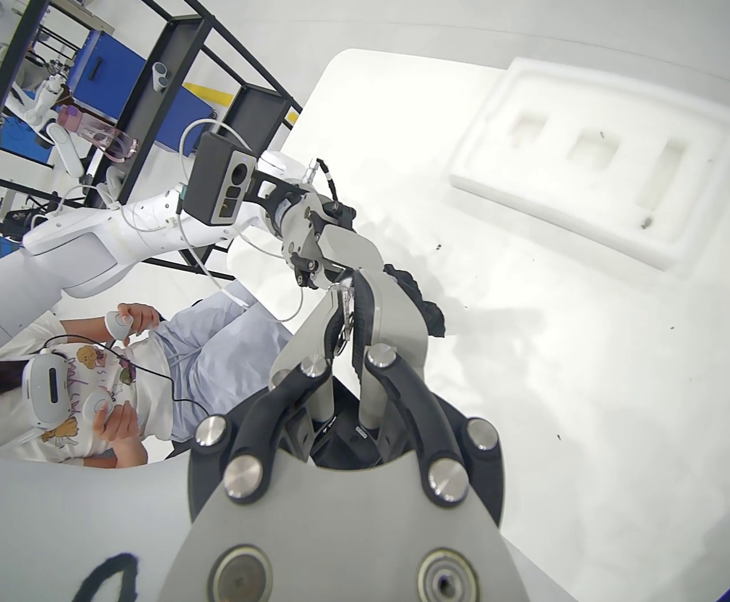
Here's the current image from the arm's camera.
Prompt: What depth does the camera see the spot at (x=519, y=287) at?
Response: 38 centimeters, roughly.

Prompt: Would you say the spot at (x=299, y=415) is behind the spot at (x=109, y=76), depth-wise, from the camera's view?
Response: No

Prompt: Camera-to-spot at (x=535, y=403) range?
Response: Looks like 35 centimeters.

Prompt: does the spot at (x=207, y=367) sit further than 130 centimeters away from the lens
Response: No

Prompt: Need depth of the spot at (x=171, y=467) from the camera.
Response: About 34 centimeters from the camera.

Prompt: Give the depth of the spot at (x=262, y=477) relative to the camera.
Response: Maybe 5 centimeters.

